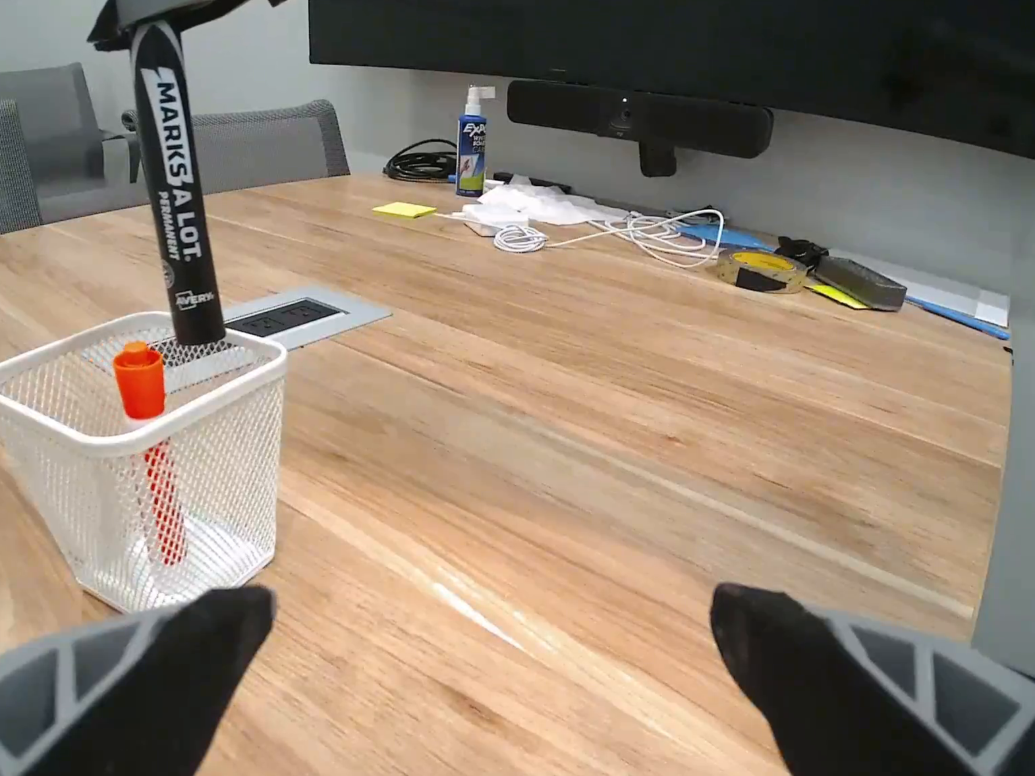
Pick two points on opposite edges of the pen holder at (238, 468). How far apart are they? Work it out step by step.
Physical size ≈ 11.2 cm
Edge pixels: (29, 503), (282, 415)
Apparent size = √((282 − 29)² + (503 − 415)²) = 268 px
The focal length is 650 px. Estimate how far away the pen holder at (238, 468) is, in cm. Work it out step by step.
Depth = focal length × physical size ÷ apparent size = 650 × 11.2 ÷ 268 = 27.2 cm
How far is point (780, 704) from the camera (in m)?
0.09
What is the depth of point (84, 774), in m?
0.06
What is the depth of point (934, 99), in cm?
78.8
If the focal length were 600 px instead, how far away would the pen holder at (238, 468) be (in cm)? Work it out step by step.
Depth = focal length × physical size ÷ apparent size = 600 × 11.2 ÷ 268 = 25.1 cm
